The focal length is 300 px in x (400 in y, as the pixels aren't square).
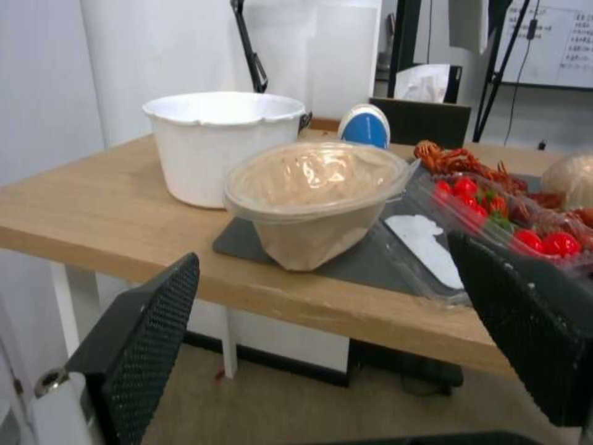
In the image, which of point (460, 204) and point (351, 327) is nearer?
point (351, 327)

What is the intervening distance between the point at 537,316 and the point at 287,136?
34.4 centimetres

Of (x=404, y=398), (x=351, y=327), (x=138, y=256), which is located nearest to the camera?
(x=351, y=327)

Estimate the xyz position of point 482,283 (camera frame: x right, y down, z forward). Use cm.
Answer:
(6.1, 1.4, 9.8)

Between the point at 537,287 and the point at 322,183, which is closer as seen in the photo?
the point at 537,287

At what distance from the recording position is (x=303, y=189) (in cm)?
34.7

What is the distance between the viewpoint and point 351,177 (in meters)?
0.370

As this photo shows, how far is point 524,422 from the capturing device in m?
1.077

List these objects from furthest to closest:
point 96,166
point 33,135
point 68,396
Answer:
point 33,135 → point 96,166 → point 68,396

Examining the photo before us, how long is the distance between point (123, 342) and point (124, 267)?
0.270 m

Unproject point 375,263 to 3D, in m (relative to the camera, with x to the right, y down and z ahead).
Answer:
(0.082, 0.030, 0.309)

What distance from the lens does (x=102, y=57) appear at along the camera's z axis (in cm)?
96.6

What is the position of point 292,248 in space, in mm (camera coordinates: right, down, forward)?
(-3, 16, 266)

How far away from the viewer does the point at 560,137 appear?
2434mm

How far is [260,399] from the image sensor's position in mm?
1093

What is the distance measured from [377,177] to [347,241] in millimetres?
84

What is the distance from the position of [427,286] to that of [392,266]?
0.132 ft

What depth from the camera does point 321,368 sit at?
115.6 centimetres

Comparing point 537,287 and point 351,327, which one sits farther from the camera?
point 351,327

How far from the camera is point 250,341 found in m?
1.210

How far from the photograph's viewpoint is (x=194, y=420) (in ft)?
3.351

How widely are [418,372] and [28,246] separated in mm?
1238

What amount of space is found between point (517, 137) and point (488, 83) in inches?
20.97
